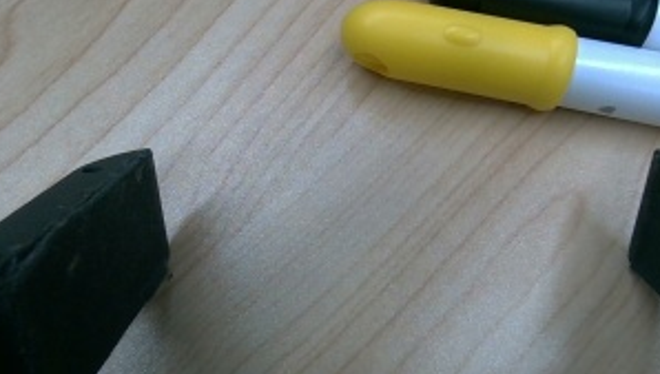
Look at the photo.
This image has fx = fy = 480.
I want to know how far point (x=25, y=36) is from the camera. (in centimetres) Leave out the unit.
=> 11.9
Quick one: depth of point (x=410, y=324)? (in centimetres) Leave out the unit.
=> 8.9
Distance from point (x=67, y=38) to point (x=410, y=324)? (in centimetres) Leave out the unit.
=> 10.3
